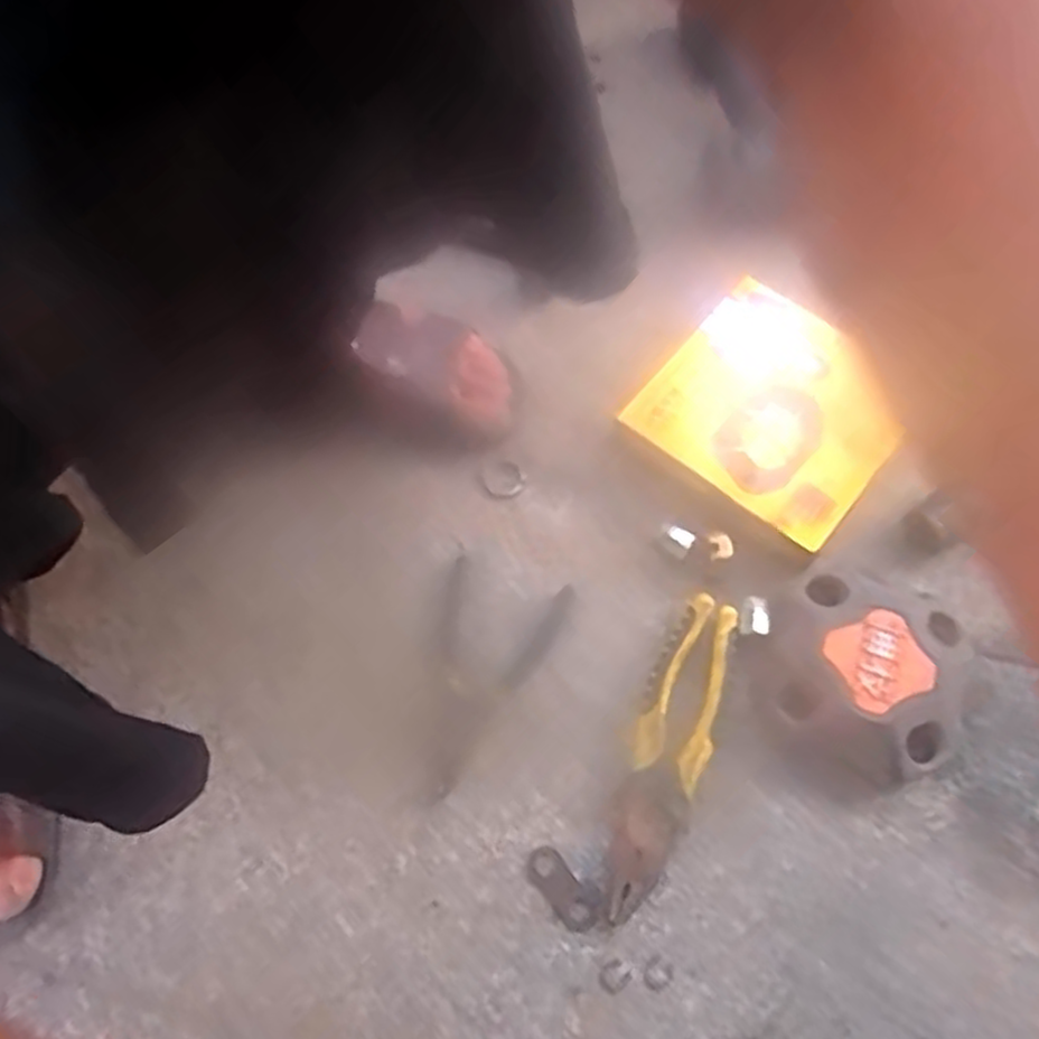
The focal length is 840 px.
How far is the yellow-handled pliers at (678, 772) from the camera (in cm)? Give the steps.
Edge pixels: (704, 592), (632, 913)
Physical size parallel to the image plane ≈ 19.4 cm
Apparent size = √((704 − 632)² + (913 − 592)²) = 329 px
Distance from the camera = focal length × physical size ÷ apparent size = 840 × 19.4 ÷ 329 = 49.5 cm
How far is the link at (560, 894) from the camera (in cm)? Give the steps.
Edge pixels: (530, 853), (596, 923)
Physical size parallel to the image plane ≈ 5.4 cm
Apparent size = √((596 − 530)² + (923 − 853)²) = 96 px
Distance from the camera = focal length × physical size ÷ apparent size = 840 × 5.4 ÷ 96 = 47.2 cm
